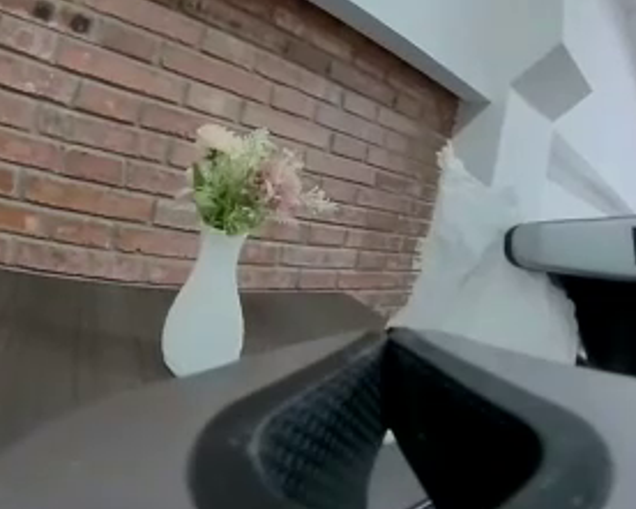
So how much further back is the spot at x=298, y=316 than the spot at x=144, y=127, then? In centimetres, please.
The spot at x=298, y=316 is farther by 13.8 cm.

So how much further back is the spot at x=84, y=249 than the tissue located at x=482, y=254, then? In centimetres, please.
The spot at x=84, y=249 is farther by 44.3 cm.

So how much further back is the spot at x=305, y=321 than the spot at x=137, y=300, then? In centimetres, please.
The spot at x=305, y=321 is farther by 10.6 cm.

